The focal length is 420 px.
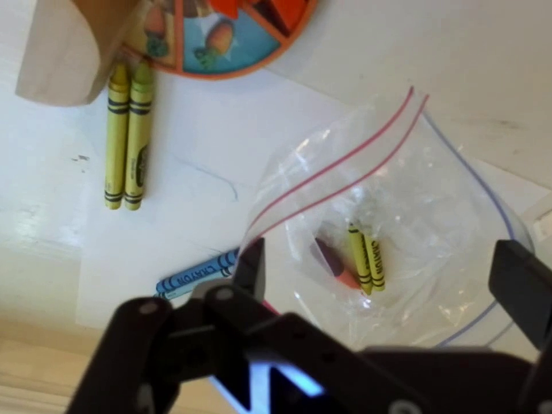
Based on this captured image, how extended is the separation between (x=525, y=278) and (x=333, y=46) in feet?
0.35

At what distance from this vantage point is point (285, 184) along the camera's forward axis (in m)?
0.22

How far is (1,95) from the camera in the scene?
19.5 centimetres

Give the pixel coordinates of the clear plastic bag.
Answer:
(431, 213)

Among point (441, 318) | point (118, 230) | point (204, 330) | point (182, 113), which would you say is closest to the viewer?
point (204, 330)

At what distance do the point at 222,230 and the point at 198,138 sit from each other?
68mm

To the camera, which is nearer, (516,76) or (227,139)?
(516,76)

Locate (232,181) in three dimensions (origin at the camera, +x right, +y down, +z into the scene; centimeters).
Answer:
(-2.2, -1.3, 22.0)

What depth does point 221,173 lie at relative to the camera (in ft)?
0.71

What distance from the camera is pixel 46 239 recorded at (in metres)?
0.27

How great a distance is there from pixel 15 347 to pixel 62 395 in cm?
6.5

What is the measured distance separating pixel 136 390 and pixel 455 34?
0.15 m

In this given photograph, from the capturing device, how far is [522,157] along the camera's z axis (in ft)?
0.62

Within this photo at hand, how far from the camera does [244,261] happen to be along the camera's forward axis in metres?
0.14

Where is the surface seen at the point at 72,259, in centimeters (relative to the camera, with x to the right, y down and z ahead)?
(-13.5, 3.5, 28.7)

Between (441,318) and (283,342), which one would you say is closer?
(283,342)

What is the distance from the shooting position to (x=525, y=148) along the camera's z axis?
18.6 centimetres

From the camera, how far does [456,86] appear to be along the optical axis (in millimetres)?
168
